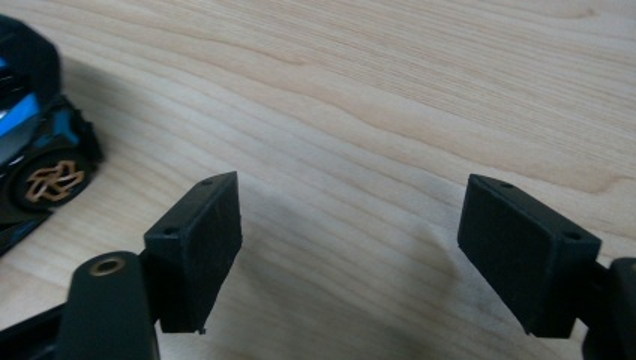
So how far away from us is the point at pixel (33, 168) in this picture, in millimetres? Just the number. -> 99
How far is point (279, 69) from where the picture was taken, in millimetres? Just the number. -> 144
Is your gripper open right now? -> Yes, it's open
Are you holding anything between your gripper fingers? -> No, the space between the fingers is empty.
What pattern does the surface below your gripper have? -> Light wood grain
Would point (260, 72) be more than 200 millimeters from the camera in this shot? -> no
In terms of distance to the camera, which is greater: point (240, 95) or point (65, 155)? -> point (240, 95)
